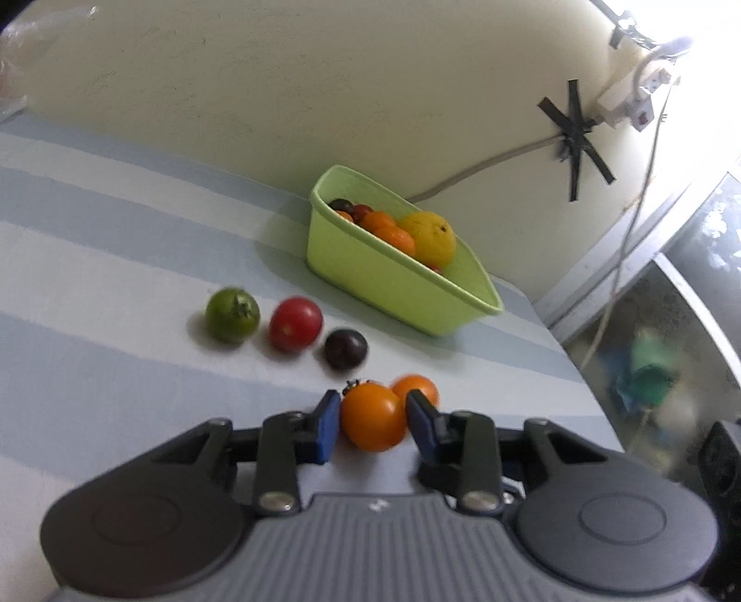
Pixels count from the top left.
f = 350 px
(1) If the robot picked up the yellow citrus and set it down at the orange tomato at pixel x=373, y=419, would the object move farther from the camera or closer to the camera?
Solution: Closer
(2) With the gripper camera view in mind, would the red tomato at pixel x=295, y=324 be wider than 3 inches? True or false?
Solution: False
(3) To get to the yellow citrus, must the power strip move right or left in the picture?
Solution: Left
